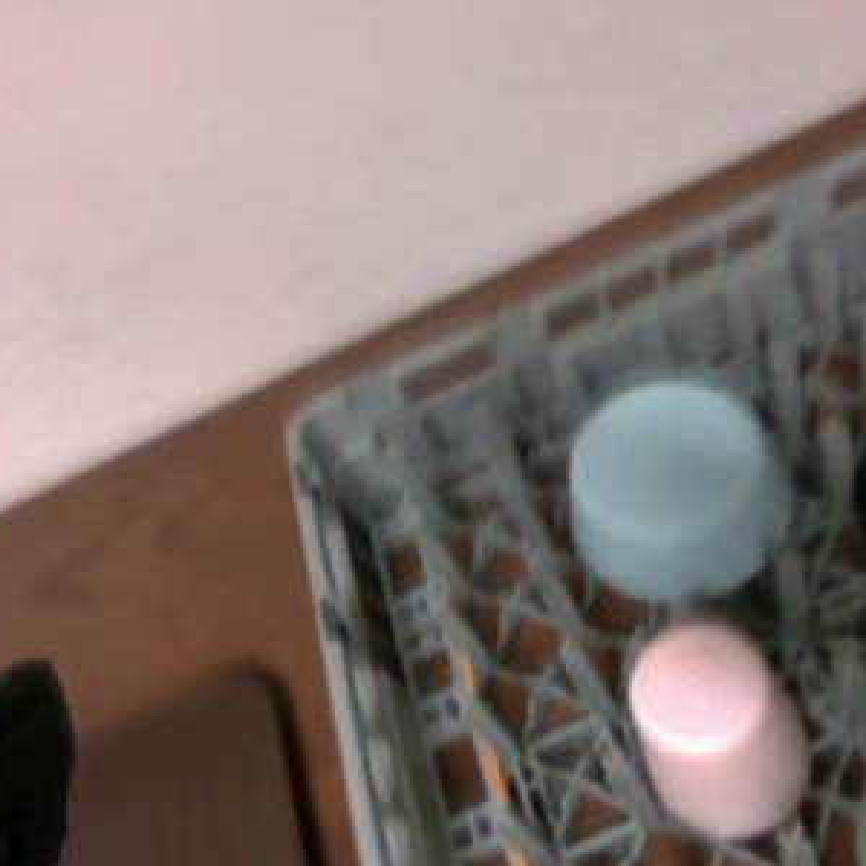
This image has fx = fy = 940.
the pink cup width (real): 6.4 cm
camera range to the pink cup: 37.4 cm
